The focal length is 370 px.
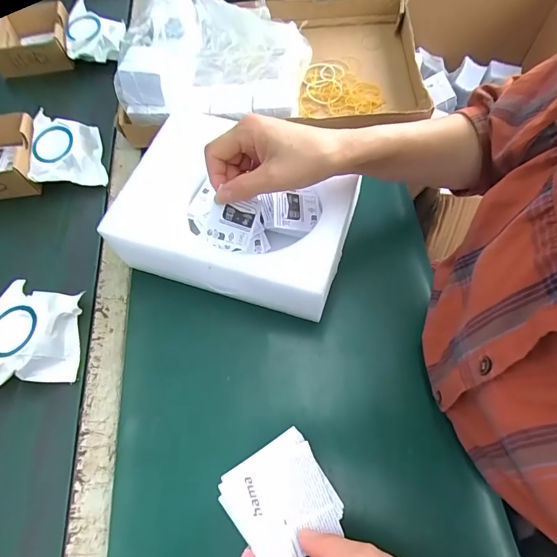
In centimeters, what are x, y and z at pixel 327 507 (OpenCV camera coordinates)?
(3.9, 18.3, 29.3)

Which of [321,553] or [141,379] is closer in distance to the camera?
[321,553]

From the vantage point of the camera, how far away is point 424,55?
823mm

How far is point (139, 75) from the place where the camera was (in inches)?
18.24

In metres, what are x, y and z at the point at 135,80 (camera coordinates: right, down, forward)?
(-0.172, -0.239, 0.469)

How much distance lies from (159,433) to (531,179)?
394mm

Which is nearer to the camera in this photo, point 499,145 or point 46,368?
point 499,145

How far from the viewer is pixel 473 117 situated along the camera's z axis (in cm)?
37.2

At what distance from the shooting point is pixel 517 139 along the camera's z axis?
0.299m

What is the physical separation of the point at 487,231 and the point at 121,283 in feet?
1.272

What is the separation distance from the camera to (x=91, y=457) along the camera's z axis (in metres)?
0.365

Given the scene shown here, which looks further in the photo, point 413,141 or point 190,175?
point 190,175

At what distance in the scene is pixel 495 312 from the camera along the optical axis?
248 mm

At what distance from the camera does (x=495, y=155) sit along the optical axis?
1.089 ft

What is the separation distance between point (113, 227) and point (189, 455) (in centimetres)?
23.5

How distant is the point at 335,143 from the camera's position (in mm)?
326

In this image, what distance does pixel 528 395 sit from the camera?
0.220 metres

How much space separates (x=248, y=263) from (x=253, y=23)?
400 mm

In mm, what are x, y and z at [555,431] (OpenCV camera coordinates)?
(156, 86, 200)

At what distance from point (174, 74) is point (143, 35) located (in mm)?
72

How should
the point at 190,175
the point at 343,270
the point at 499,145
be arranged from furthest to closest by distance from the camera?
the point at 343,270, the point at 190,175, the point at 499,145

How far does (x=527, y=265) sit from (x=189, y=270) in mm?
296

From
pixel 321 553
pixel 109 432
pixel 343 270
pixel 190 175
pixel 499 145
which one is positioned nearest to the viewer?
pixel 321 553
